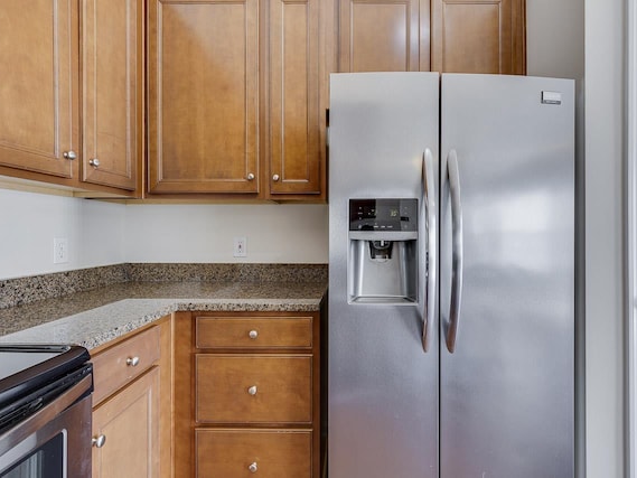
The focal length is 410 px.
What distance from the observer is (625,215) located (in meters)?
1.49

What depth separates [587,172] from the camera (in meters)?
1.52

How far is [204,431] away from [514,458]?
113 cm

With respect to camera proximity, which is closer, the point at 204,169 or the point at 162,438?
the point at 162,438

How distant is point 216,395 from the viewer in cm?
155

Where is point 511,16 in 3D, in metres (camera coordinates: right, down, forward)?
(0.86, -1.00, 1.86)

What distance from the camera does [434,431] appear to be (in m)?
1.44

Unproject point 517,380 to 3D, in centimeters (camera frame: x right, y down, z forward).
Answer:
(69, 49, 145)

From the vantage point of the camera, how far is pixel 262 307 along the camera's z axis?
5.08 feet

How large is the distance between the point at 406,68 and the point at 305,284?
113 cm

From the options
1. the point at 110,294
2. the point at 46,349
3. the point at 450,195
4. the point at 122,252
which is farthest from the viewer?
the point at 122,252

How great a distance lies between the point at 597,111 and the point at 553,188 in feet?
1.12

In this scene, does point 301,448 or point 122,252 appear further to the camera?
point 122,252

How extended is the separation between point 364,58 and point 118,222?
1507 millimetres

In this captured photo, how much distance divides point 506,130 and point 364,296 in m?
0.76

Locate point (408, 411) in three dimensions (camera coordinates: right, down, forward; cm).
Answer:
(31, 60, 144)

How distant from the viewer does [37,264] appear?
5.20 feet

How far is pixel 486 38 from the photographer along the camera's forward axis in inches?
73.3

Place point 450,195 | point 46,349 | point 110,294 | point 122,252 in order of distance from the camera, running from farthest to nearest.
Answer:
point 122,252 > point 110,294 > point 450,195 > point 46,349

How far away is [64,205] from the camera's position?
1753 millimetres

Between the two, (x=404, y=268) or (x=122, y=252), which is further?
(x=122, y=252)

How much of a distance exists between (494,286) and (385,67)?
1.08m

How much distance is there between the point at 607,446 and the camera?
59.4 inches
